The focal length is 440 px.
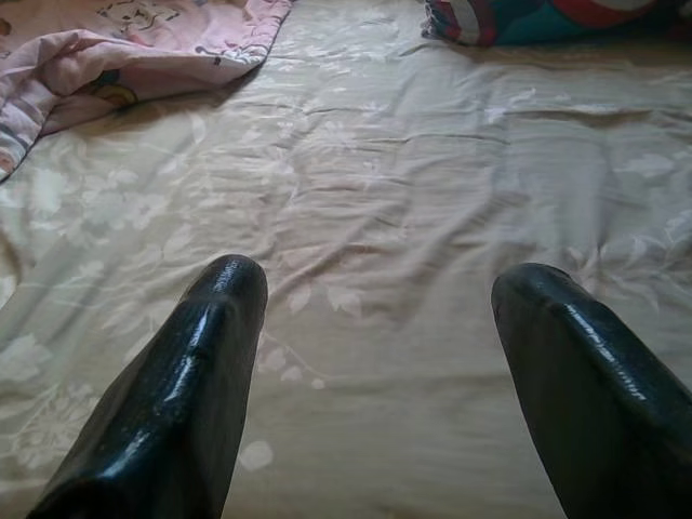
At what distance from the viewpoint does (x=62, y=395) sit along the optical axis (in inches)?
13.12

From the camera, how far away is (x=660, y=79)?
0.746 meters

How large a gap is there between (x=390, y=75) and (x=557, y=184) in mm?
387

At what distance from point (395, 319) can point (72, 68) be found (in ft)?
1.939

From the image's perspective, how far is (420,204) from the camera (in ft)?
1.651

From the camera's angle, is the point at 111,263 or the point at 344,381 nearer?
the point at 344,381

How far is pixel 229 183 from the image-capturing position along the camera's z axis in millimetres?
538

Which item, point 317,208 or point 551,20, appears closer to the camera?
point 317,208

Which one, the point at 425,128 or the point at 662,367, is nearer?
the point at 662,367

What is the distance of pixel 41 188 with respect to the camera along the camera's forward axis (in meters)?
0.522

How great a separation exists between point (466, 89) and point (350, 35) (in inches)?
13.15

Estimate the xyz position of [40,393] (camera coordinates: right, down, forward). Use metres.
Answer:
(-0.234, 0.103, 0.334)

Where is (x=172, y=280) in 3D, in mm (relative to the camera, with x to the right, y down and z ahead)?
(-166, 20, 419)

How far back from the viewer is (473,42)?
0.848m

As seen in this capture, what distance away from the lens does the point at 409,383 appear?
338 mm

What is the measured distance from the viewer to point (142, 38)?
85.0 centimetres

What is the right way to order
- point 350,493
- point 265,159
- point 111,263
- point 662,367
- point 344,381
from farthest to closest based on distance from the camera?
point 265,159 > point 111,263 > point 344,381 > point 350,493 > point 662,367

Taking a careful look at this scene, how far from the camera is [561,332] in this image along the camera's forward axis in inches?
2.88

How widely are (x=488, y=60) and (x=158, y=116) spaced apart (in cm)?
59.8

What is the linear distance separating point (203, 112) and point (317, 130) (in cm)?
18.9

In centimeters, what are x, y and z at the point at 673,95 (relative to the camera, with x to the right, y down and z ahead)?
(54.1, -27.0, 70.1)

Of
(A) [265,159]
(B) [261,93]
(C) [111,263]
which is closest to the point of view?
(C) [111,263]

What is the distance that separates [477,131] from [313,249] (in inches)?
13.42
